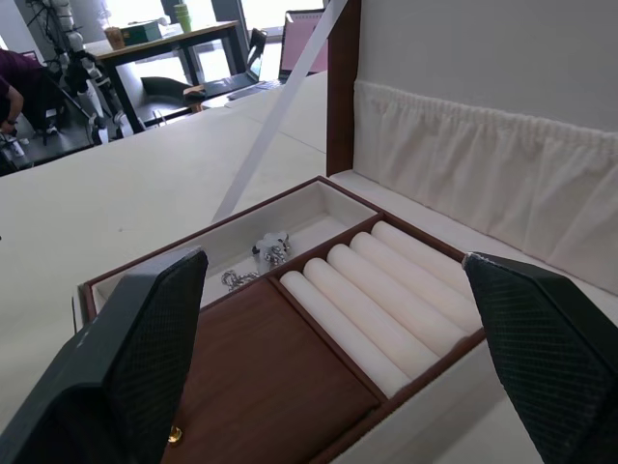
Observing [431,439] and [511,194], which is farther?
[511,194]

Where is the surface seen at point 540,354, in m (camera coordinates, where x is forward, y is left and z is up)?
(0.071, -0.045, -0.024)

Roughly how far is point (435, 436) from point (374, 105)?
0.588 ft

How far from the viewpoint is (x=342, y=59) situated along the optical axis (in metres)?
0.23

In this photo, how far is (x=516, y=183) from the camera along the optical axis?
0.17 meters

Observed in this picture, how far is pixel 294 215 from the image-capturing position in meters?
0.26

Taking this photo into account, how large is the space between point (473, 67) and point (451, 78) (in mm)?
13

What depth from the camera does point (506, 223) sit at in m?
0.17

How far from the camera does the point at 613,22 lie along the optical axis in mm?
126

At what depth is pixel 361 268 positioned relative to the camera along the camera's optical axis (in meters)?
0.18

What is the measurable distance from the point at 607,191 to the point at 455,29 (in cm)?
9.8

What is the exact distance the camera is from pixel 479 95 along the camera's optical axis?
0.17 metres

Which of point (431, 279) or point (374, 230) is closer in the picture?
point (431, 279)

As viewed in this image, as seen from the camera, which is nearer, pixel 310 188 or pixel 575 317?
pixel 575 317

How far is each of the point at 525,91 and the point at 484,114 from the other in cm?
2.0

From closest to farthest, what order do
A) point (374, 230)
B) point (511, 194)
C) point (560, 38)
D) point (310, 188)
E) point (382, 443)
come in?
point (382, 443) < point (560, 38) < point (511, 194) < point (374, 230) < point (310, 188)

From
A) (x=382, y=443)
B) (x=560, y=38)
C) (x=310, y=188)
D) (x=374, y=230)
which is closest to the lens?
(x=382, y=443)

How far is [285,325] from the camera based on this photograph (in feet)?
0.50

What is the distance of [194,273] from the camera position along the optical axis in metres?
0.09

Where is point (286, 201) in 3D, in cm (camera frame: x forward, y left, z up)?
(24.8, 1.4, 1.9)

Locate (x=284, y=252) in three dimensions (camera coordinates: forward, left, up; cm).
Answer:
(23.3, 1.5, -1.3)

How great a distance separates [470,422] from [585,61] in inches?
5.58

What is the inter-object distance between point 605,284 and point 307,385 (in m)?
0.12
